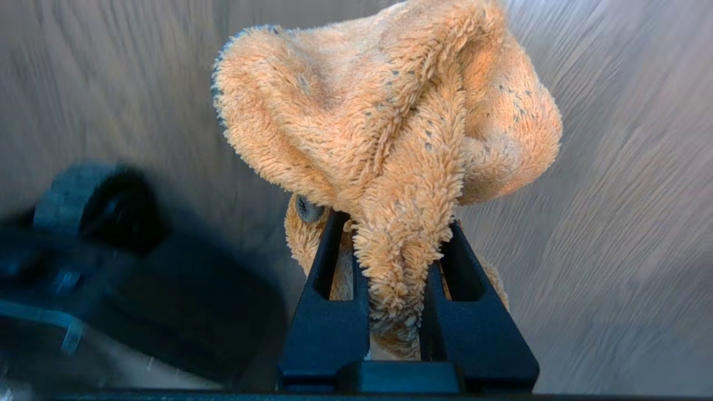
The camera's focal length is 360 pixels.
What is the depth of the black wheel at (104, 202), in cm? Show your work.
Physical size ≈ 12.9 cm
Edge pixels: (47, 190), (157, 214)
Apparent size = sqrt((157 - 47)^2 + (214 - 190)^2) = 113 px
Depth = focal length * physical size / apparent size = 360 * 12.9 / 113 = 41.1 cm
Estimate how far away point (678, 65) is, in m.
0.334
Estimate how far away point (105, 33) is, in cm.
37.5
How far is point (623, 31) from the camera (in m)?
0.320
